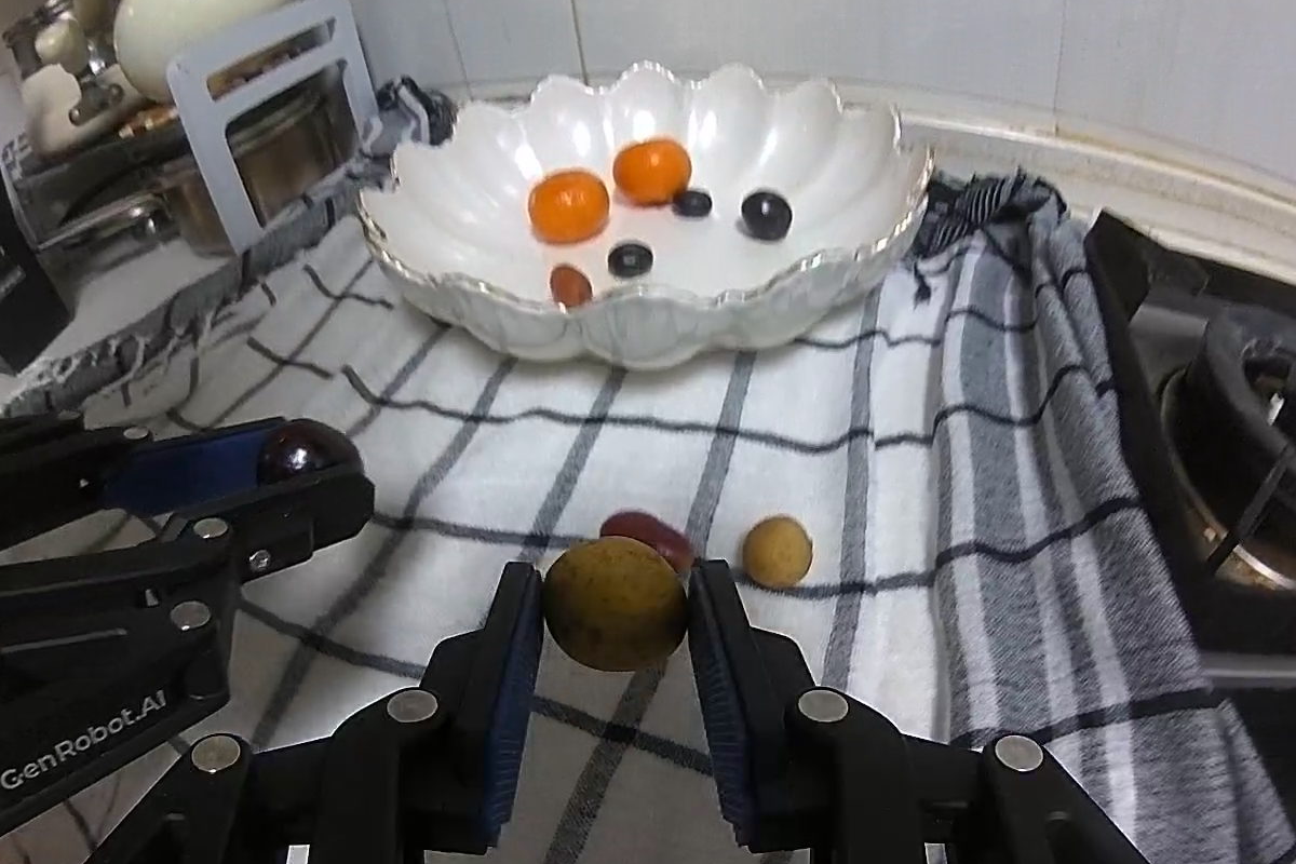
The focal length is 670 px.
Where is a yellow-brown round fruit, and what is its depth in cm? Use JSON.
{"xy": [613, 595], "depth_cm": 11.3}
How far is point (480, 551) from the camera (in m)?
0.227
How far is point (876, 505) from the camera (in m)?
0.215
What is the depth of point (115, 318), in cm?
42.7
